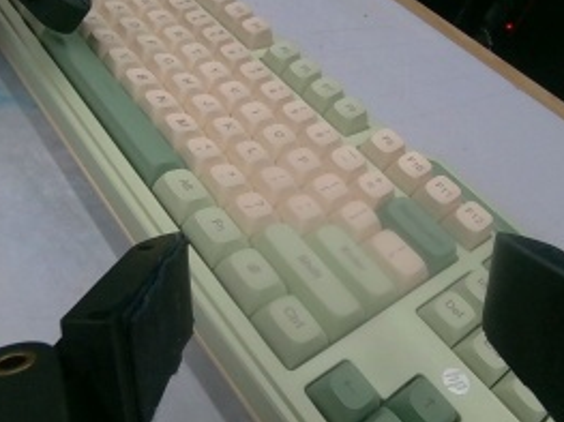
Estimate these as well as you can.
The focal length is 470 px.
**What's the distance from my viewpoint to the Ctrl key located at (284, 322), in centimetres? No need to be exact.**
Close to 16 cm.

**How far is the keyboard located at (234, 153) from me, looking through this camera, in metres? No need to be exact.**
Approximately 0.21 m.

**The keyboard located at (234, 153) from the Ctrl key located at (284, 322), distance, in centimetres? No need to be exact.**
About 9 cm apart.

